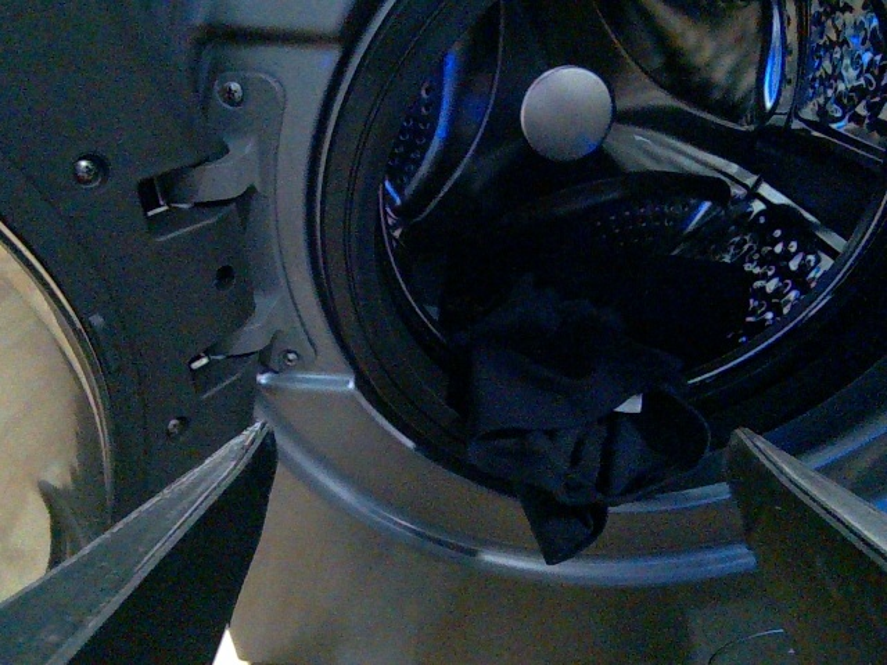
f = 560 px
the door seal located at 347,319 left-right relation to gripper	Left.
the door seal located at 347,319 offset from the jaw tips along pointing direction	8 inches.
